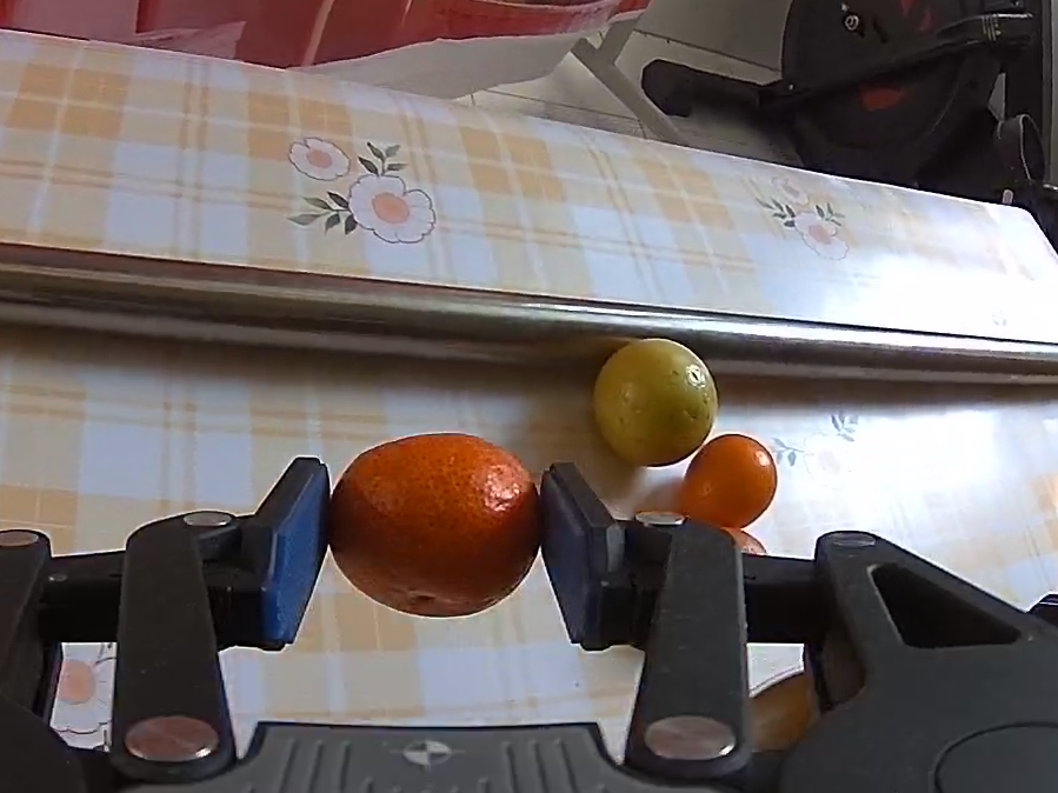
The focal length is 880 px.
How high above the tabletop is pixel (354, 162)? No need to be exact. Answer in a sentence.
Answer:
Its height is 0 in.
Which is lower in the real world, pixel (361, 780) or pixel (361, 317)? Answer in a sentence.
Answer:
It's pixel (361, 317).
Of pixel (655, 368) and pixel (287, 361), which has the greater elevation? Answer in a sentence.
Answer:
Pixel (655, 368) is higher.
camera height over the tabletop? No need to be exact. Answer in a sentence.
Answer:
It's 10 in up.
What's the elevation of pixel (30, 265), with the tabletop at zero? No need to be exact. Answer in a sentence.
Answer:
Its height is 1 in.
